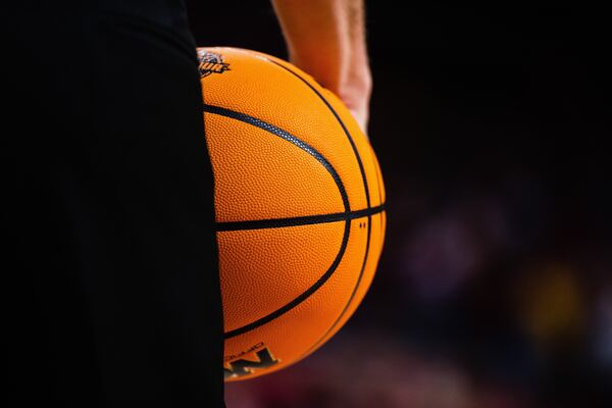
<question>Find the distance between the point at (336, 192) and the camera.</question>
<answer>0.663 m</answer>
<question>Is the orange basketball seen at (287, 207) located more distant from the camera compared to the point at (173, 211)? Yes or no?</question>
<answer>yes</answer>
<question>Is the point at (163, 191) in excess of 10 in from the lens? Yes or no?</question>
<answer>yes</answer>
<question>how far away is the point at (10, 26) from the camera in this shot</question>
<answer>0.444 m</answer>
